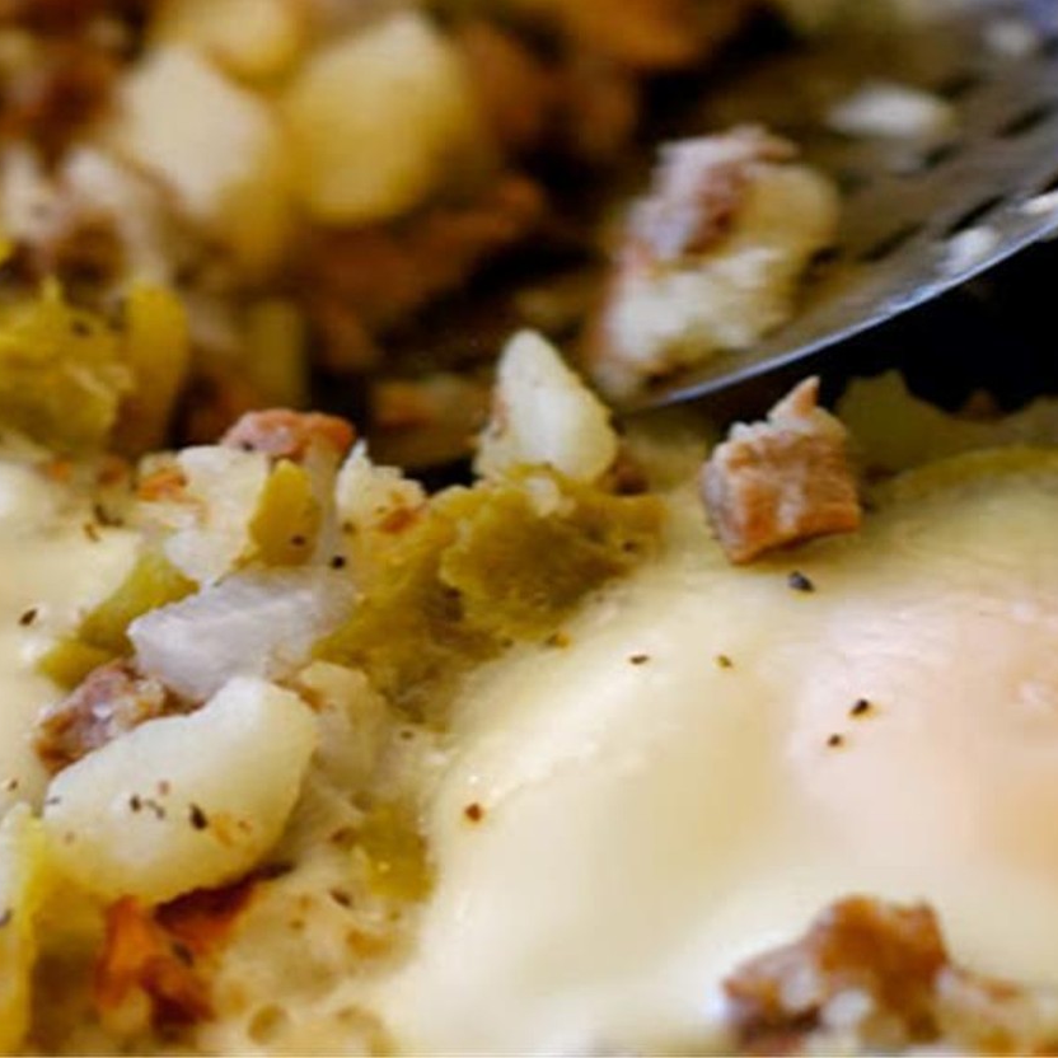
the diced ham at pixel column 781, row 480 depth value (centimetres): 31.6
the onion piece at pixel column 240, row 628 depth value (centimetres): 31.5
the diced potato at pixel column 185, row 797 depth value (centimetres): 29.9
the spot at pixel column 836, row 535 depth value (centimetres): 31.9
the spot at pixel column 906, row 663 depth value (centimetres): 30.4
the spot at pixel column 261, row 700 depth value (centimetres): 30.4
